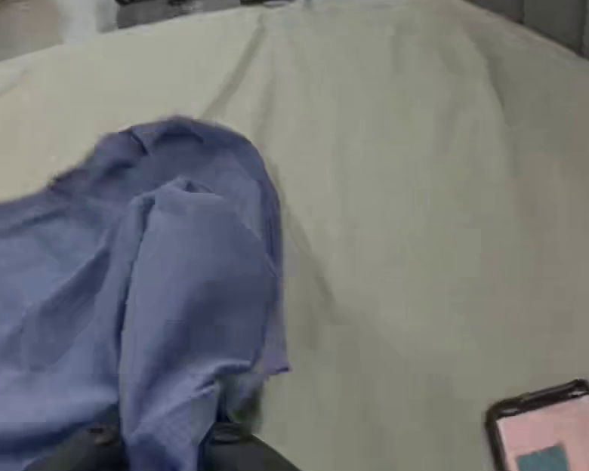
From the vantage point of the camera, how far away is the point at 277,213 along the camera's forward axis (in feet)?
1.116

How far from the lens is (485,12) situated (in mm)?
793

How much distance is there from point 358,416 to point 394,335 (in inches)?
2.34

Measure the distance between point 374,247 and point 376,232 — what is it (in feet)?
0.051

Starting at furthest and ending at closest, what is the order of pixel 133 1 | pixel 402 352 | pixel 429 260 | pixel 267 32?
pixel 133 1
pixel 267 32
pixel 429 260
pixel 402 352

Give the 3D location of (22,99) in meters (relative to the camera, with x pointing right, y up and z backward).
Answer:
(-0.447, 0.237, -0.594)

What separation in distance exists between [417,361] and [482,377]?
1.72 inches

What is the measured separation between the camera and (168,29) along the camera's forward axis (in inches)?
31.90

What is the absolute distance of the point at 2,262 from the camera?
0.292 m

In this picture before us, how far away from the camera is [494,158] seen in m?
0.407

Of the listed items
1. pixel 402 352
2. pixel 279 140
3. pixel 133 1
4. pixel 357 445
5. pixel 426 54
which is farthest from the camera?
pixel 133 1

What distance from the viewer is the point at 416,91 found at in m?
0.514

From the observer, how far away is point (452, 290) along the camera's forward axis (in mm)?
293

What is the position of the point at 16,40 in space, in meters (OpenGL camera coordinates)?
(-2.511, 1.902, -3.154)

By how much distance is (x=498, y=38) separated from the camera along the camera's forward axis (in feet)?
2.182

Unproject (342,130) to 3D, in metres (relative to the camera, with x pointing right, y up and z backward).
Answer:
(0.054, 0.110, -0.450)

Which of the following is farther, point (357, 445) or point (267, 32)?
point (267, 32)

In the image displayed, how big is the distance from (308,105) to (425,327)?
1.026 ft

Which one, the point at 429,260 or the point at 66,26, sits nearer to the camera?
the point at 429,260

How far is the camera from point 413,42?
65.0cm

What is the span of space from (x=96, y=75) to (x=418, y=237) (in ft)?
1.943

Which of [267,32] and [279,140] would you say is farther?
[267,32]

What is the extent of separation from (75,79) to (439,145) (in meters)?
0.580
